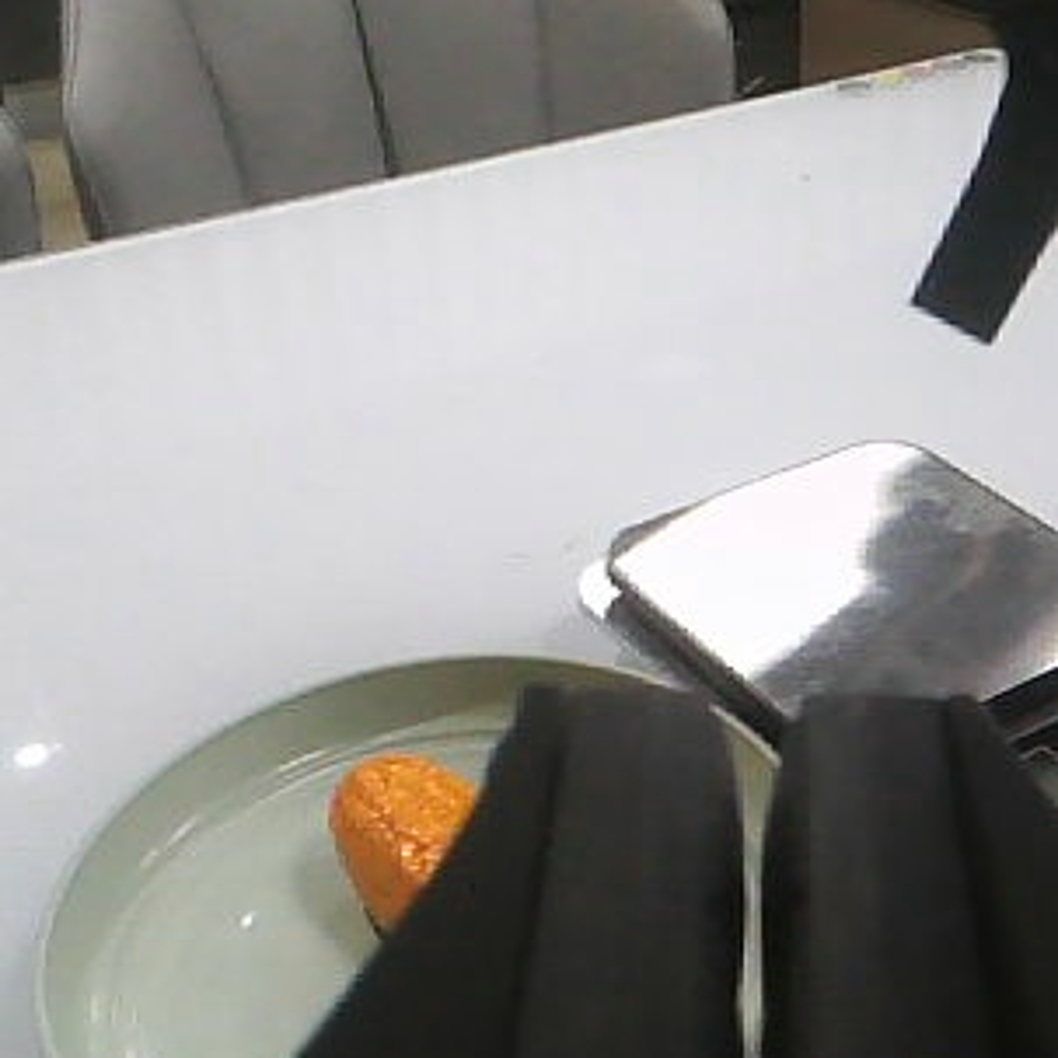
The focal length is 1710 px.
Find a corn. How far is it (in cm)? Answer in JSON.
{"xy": [406, 832], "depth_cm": 43.1}
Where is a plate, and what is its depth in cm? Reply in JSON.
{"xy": [165, 948], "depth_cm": 43.9}
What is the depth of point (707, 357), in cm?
77.4
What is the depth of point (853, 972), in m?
0.088
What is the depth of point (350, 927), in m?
0.451
